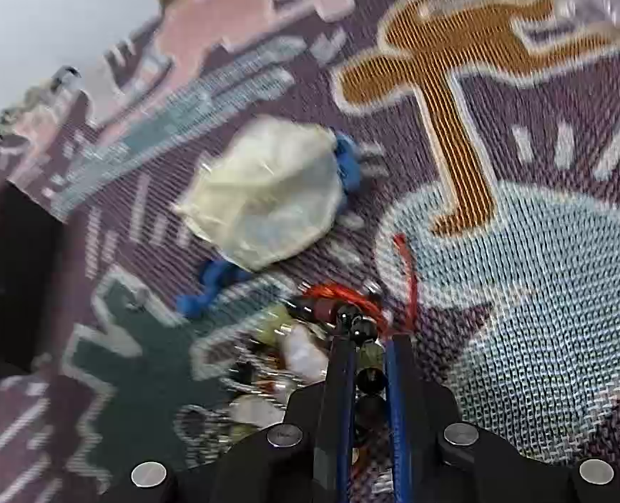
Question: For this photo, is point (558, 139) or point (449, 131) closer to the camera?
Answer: point (558, 139)

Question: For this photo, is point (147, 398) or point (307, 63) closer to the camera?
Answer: point (147, 398)

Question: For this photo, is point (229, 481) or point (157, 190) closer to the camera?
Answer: point (229, 481)

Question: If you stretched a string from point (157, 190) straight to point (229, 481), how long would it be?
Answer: 21.7 cm

